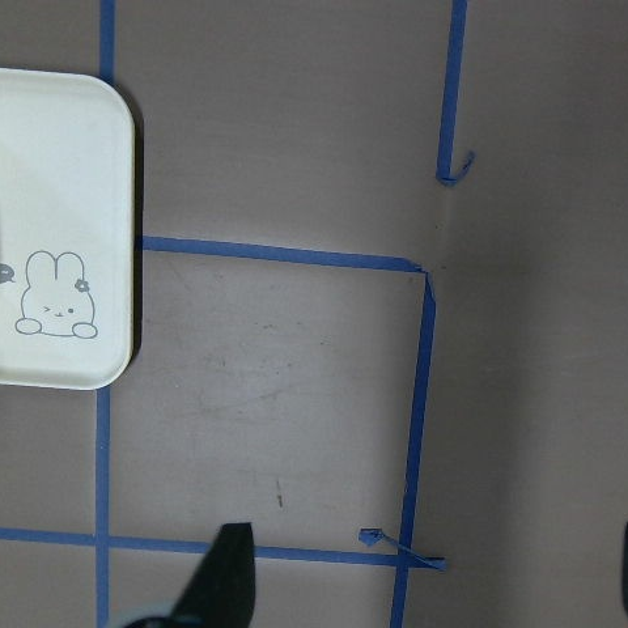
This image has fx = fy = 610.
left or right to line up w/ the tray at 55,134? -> left
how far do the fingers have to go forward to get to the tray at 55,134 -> 0.282 meters
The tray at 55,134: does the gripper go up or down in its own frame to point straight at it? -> up
